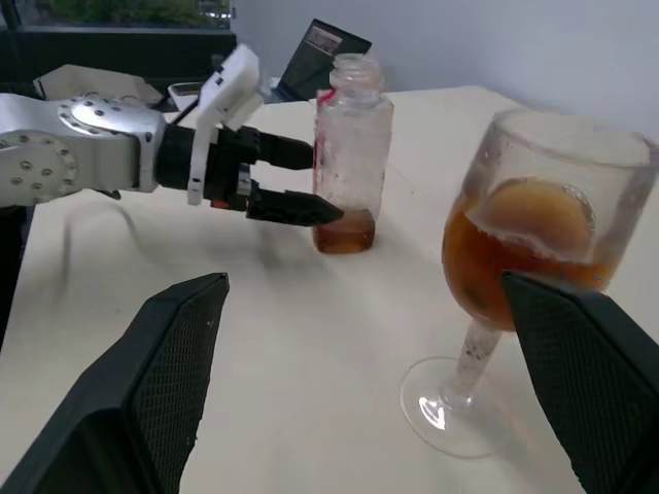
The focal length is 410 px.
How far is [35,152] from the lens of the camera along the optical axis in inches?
10.38

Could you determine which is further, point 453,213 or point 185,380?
point 453,213

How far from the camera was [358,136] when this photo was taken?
0.32 m

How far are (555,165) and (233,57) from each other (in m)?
0.23

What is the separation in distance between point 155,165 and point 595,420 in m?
0.30

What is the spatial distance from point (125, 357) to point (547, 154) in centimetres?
14.3

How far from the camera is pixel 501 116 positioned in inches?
6.48

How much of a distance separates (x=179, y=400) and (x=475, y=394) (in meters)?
0.23

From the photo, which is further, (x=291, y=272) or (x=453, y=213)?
(x=291, y=272)

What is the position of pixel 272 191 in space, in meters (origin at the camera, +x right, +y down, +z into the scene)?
(-0.040, -0.043, 0.317)

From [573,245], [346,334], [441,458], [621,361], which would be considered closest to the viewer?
[621,361]

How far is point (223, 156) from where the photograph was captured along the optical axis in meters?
0.31

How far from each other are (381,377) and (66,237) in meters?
0.29

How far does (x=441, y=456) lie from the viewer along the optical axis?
22.3 centimetres

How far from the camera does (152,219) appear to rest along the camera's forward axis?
0.38 meters

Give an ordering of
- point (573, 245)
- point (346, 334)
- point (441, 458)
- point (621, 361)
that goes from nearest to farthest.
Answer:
point (621, 361)
point (573, 245)
point (441, 458)
point (346, 334)

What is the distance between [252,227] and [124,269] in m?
0.12

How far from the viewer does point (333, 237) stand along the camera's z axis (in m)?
0.36

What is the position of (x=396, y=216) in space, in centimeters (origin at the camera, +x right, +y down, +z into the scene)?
(7.4, -3.1, 41.1)

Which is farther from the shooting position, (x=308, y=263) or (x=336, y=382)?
(x=308, y=263)

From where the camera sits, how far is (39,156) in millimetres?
266

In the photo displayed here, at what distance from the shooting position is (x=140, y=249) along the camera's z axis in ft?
1.14

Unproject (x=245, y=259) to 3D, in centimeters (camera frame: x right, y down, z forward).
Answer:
(-6.6, 1.0, 34.5)
